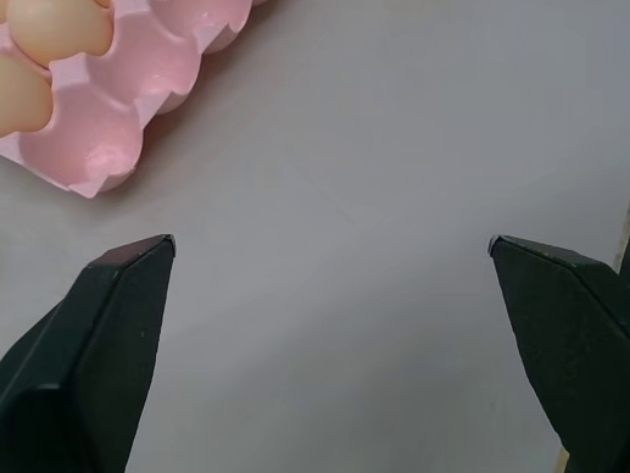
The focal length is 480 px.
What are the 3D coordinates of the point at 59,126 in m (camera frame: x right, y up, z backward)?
(-0.111, 0.048, -0.200)

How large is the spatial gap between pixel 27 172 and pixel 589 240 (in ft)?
0.82

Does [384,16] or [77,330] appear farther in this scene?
[384,16]

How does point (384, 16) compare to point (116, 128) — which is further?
point (384, 16)

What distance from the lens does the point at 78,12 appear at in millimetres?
205

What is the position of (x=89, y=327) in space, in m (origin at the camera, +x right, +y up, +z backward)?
(-0.030, -0.012, -0.062)

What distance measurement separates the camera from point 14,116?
0.19 m

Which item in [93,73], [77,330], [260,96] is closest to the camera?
[77,330]

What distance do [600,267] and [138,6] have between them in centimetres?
21.4

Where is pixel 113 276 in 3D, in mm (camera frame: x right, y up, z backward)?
(-31, -6, -72)

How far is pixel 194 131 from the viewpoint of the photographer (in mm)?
227

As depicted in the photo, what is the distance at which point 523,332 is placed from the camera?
94 mm

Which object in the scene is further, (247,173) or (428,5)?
(428,5)

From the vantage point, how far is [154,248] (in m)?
0.09

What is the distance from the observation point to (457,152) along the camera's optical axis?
22.4 centimetres

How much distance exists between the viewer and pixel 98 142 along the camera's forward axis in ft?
0.68

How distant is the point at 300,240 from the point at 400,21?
0.15m

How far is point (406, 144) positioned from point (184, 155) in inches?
4.07

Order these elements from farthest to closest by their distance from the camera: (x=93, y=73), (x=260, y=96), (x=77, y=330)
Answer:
(x=260, y=96) > (x=93, y=73) > (x=77, y=330)

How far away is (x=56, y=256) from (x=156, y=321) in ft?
0.44

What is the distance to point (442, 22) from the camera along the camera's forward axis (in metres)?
0.26

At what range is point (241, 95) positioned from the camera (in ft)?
0.78

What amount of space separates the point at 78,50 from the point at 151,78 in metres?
0.03
